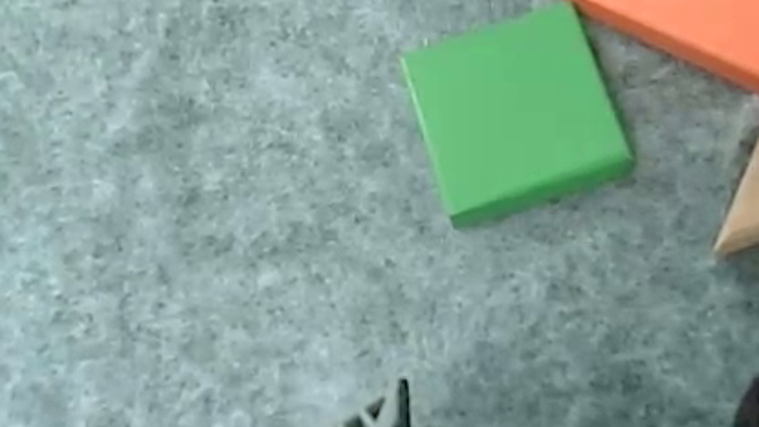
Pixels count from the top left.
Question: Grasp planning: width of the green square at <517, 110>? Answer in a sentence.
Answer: The breadth of the green square at <517, 110> is about 3.2 cm.

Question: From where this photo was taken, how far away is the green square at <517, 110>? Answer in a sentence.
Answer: The range from the camera to the green square at <517, 110> is 14.4 cm.

